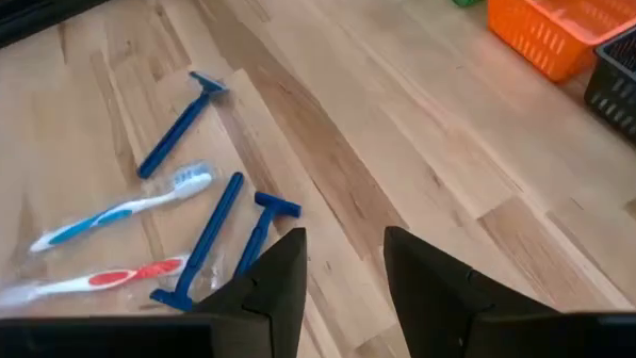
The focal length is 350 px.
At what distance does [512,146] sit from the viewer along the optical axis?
0.905 feet

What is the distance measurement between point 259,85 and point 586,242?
0.300 meters

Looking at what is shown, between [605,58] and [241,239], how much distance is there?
0.967 ft

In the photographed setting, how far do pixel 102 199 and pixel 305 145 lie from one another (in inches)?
7.44

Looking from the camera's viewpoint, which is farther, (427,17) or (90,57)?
(90,57)

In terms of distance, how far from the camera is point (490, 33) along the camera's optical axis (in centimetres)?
33.2

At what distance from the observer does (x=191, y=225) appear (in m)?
0.284

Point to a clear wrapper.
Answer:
(99, 281)

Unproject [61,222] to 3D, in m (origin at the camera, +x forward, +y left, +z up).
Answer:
(0.303, 0.228, -0.038)

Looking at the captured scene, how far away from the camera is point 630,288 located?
0.719 feet

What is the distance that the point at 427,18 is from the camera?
0.354 metres

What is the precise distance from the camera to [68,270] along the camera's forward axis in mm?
280

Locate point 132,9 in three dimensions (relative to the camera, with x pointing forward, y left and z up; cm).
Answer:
(43.4, 23.6, 21.6)

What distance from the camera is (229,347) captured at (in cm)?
3.8

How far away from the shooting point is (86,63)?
0.398 m

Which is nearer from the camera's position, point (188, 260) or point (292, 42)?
point (188, 260)

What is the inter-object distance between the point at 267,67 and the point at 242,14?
96 millimetres

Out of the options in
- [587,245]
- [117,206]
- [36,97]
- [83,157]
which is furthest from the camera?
[36,97]
